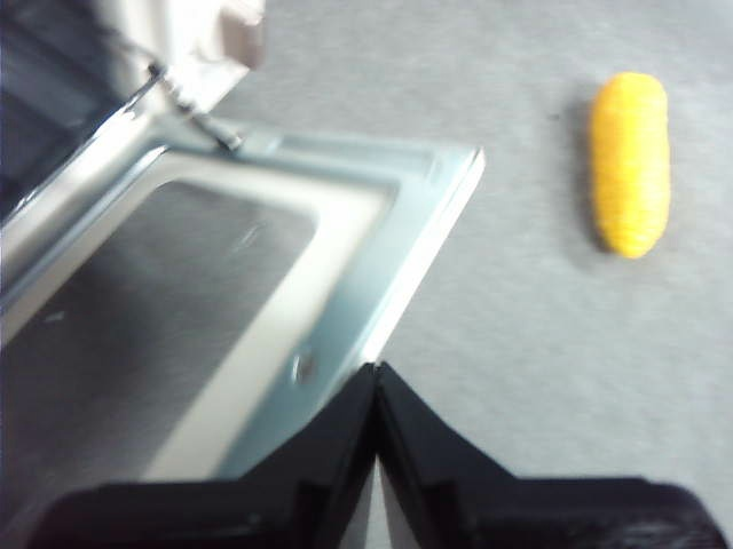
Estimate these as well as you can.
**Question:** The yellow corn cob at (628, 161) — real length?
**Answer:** about 13.0 centimeters

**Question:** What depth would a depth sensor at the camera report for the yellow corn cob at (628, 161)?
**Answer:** about 33.1 centimeters

